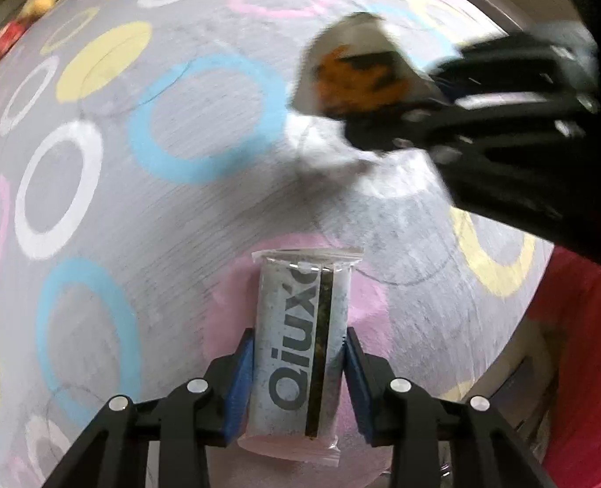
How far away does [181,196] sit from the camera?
12.6 cm

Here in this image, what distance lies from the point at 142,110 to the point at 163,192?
6.8 centimetres

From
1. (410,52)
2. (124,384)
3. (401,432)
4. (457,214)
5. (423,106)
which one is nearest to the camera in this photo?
(401,432)

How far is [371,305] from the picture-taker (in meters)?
0.120

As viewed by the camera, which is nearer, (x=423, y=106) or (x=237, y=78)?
(x=423, y=106)

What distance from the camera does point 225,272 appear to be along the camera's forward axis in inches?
4.73

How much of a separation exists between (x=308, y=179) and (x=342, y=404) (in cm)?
11.0

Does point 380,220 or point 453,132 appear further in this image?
point 380,220

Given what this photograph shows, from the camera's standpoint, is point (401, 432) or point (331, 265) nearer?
point (401, 432)

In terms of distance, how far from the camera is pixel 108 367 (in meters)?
0.105

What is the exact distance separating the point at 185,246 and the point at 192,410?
0.079 m

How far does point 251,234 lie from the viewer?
0.408 ft

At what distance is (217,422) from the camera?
0.060 metres

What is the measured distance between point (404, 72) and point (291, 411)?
14.4 centimetres

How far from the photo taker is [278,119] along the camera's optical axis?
138 millimetres

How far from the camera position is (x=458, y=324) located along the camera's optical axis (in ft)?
0.402

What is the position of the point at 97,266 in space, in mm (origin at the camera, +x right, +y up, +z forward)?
(-109, -10, 116)

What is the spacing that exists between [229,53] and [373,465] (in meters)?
0.270

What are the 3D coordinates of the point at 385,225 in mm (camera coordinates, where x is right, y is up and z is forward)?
(42, 10, 129)

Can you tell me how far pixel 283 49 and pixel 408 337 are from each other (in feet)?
0.636

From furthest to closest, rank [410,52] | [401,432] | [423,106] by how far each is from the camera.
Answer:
[410,52], [423,106], [401,432]

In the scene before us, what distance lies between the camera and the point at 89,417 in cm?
9.5

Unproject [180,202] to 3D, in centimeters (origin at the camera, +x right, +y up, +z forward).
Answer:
(-6.0, 2.2, 12.6)
